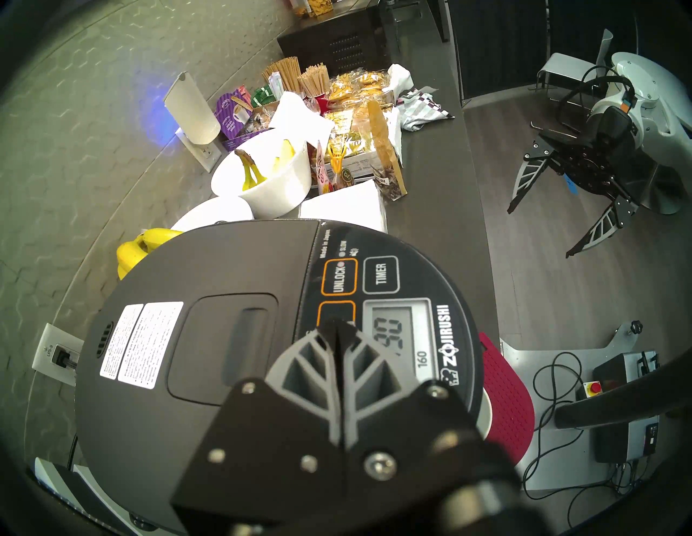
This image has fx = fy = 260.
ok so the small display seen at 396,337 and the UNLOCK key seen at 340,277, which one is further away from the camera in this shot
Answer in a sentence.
It's the UNLOCK key.

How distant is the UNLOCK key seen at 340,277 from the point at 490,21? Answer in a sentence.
I get 264.8 centimeters.

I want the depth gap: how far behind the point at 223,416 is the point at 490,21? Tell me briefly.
Something like 152.5 centimeters.

